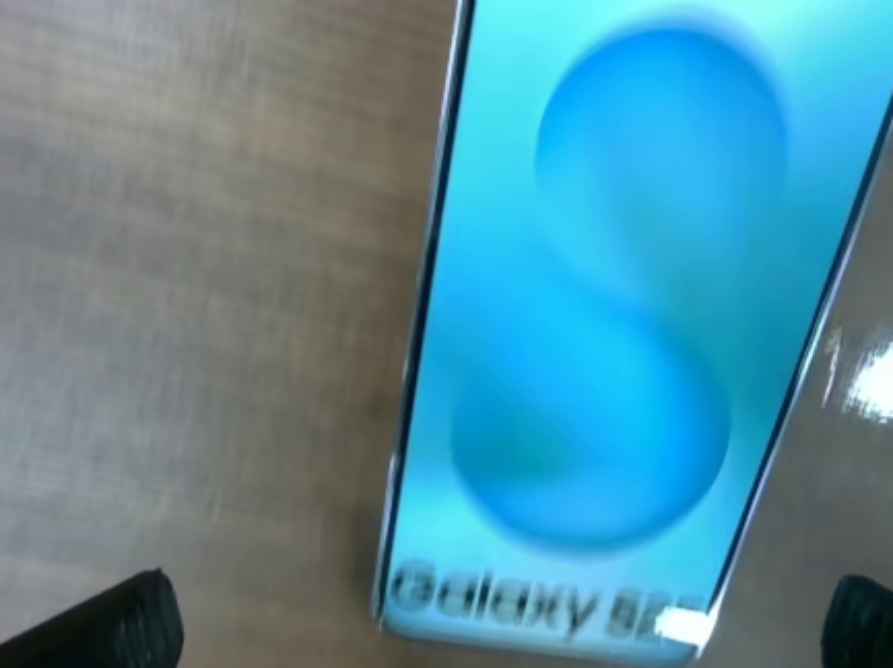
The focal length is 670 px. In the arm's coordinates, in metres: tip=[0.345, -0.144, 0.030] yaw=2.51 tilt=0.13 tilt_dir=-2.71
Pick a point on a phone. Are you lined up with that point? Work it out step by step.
Phone: at (665, 124)
Where the gripper would land: (496, 493)
Gap right in the picture ≈ 0.026 m
Gap up in the picture ≈ 0.065 m
Picture right, in the arm's axes = (cos(yaw), sin(yaw)) = (cos(2.51), sin(2.51)) = (-0.807, 0.590)
Picture up, in the arm's axes = (-sin(yaw), cos(yaw)) = (-0.590, -0.807)
Move = gap right × picture right + gap up × picture up = 0.026 × (-0.807, 0.590) + 0.065 × (-0.590, -0.807) = (-0.059, -0.037) m
New position = tip + move = (0.345, -0.144) + (-0.059, -0.037) = (0.286, -0.181) m
Distance to move = √((-0.059)² + (-0.037)²) = 0.070 m
Lined up (within 0.02 m)? 0.070 ≥ 0.02, so no
